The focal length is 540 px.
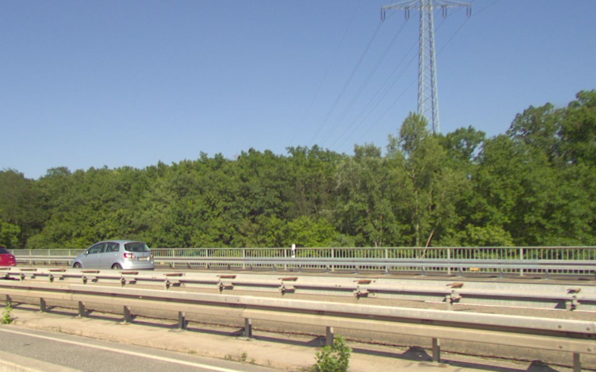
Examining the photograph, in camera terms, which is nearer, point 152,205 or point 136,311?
point 136,311

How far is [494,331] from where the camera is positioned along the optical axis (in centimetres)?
579

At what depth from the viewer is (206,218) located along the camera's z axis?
49822 millimetres

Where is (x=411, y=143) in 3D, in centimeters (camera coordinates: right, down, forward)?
(900, -325, 4712)

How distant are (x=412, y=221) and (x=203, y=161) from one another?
26.4m

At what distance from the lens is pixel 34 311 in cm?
1076

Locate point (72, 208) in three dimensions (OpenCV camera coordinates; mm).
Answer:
(-28273, 2601, 64859)

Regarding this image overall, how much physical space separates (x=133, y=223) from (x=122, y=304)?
49.9 m

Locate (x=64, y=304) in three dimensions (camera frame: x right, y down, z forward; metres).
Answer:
(-5.08, 2.48, 11.09)

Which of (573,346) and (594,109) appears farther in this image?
(594,109)

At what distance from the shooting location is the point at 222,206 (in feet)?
166

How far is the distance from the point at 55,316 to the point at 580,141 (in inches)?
2387

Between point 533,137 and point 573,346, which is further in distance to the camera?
point 533,137

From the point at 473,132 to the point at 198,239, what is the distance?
37027 mm

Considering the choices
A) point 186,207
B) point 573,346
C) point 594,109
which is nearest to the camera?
point 573,346

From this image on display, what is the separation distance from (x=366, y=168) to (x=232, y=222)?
42.8 ft

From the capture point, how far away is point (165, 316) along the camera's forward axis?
9.43 metres

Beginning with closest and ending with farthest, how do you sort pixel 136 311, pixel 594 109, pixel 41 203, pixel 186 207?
pixel 136 311
pixel 186 207
pixel 594 109
pixel 41 203

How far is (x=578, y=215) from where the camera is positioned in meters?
45.7

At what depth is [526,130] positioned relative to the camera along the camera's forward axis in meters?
68.9

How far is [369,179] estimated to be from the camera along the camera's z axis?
45515 mm

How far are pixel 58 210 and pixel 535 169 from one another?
2070 inches

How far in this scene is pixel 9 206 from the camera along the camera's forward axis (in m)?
66.3
